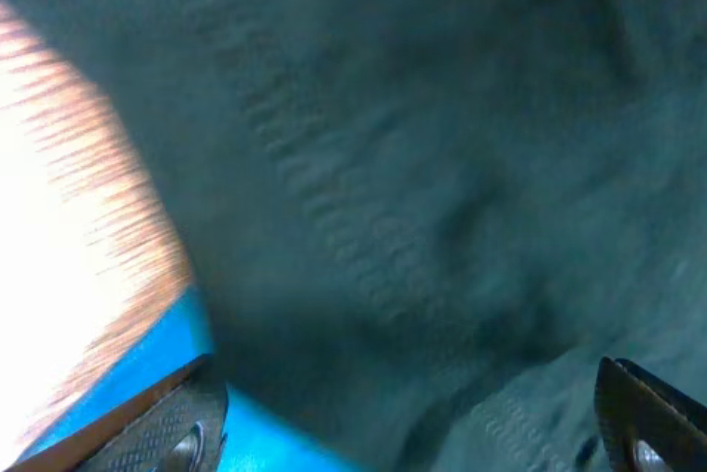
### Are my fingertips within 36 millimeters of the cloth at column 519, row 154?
Nope.

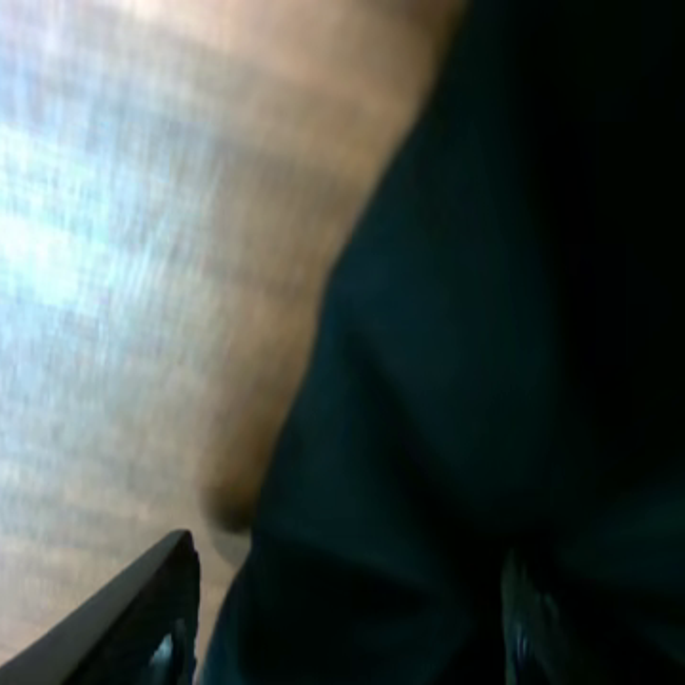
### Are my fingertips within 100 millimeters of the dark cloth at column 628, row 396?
Yep.

